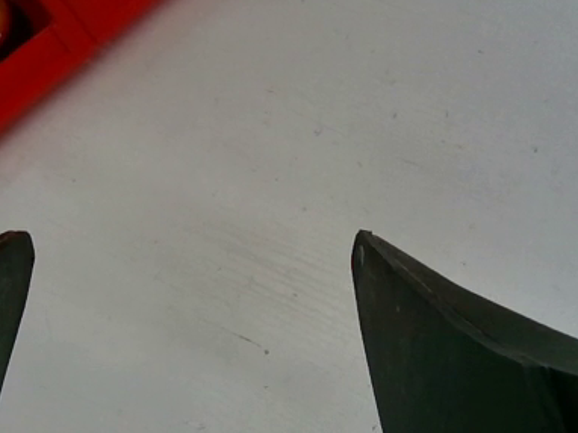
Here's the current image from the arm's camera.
Looking through the camera, the surface at <326, 238> is about 0.345 m away.
The estimated distance from the surface at <326, 238> to the surface at <439, 118> is 0.101 m.
The distance from the camera to the surface at <223, 265> is 0.340 m.
The camera depth at the surface at <179, 305> is 0.334 m.
Along the camera's viewing axis, the surface at <439, 118> is 0.365 m out.
The surface at <223, 265> lies at a distance from the surface at <100, 394> of about 0.098 m.
Looking through the camera, the surface at <533, 188> is about 0.355 m away.
